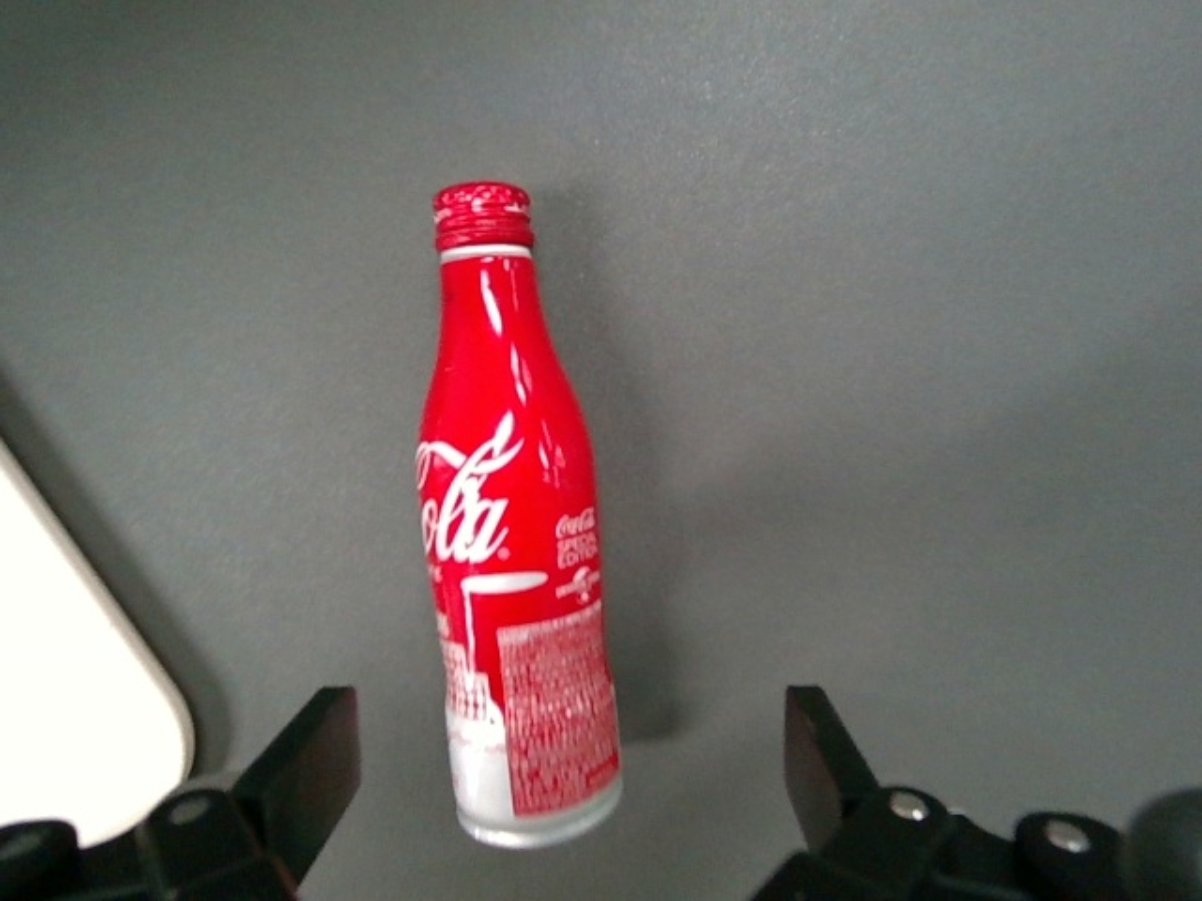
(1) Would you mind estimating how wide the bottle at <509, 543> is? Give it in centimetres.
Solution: My estimate is 5.0 centimetres.
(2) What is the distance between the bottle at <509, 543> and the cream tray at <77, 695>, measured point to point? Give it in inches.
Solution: roughly 7.3 inches
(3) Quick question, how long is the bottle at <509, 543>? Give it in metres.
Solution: around 0.184 metres
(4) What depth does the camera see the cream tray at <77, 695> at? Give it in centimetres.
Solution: The depth is 25.4 centimetres.
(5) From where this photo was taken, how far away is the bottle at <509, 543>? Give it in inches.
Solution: Somewhere near 7.6 inches.
